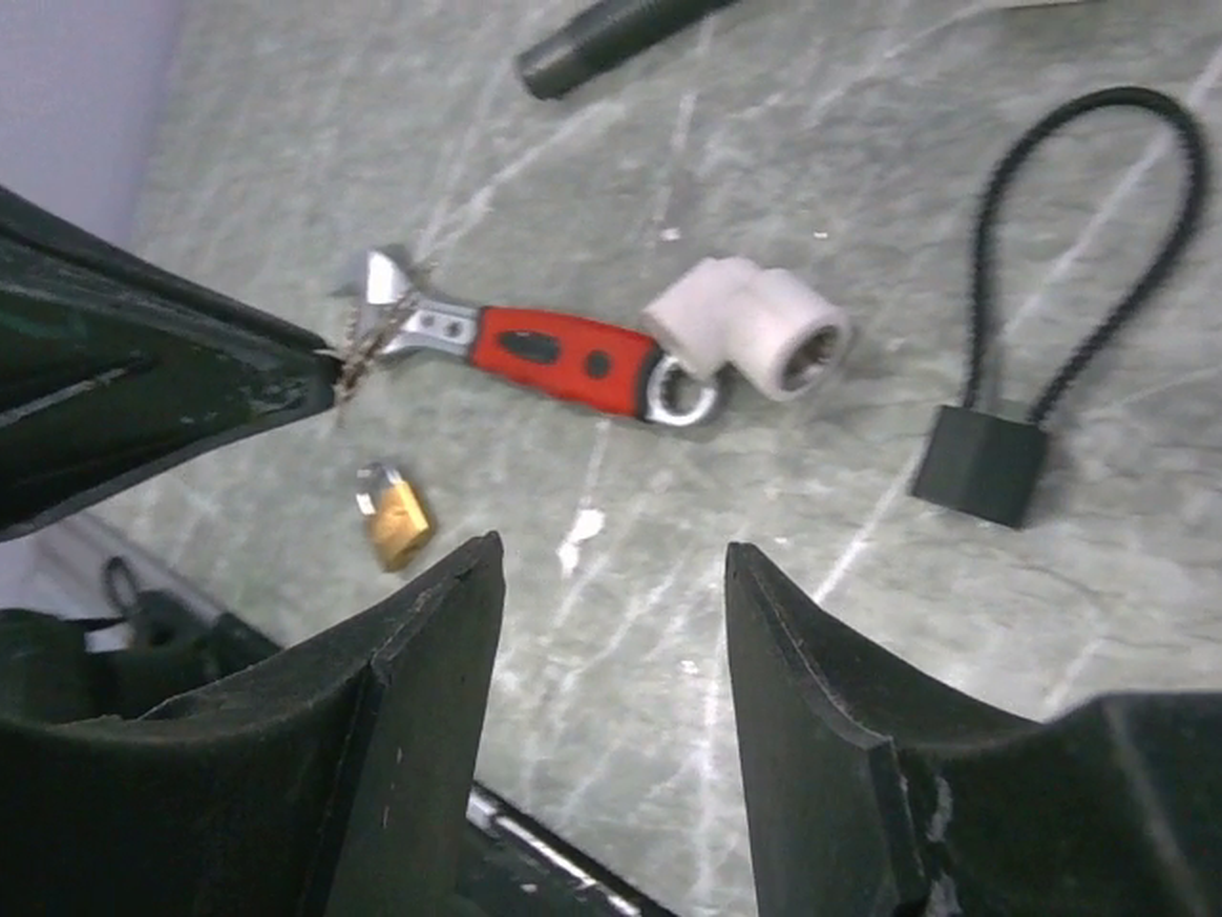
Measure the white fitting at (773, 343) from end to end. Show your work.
Real size ~ 3.6 cm
Edges: (744, 376), (817, 295)
Apparent size = sqrt((817 - 744)**2 + (376 - 295)**2) = 109 px
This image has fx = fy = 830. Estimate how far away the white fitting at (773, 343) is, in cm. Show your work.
Depth = focal length * real size / apparent size = 830 * 3.6 / 109 = 27.4 cm
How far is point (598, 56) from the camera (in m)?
0.37
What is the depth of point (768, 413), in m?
0.31
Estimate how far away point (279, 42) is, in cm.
54.7
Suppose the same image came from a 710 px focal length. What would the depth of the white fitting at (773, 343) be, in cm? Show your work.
Depth = focal length * real size / apparent size = 710 * 3.6 / 109 = 23.4 cm
